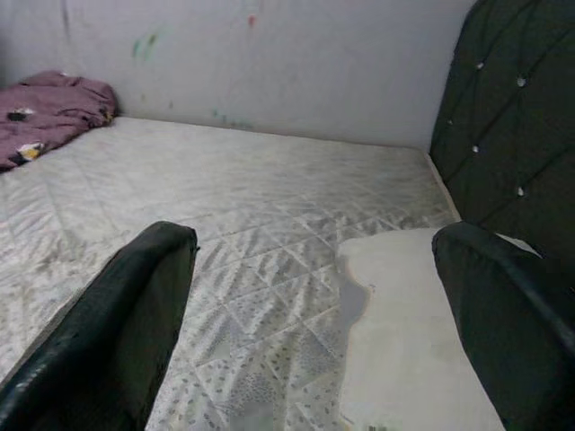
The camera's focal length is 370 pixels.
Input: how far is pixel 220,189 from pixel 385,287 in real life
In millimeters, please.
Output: approx. 599 millimeters
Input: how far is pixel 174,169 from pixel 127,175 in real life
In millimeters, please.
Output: approx. 131 millimeters
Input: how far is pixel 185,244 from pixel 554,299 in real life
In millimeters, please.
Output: approx. 77 millimeters
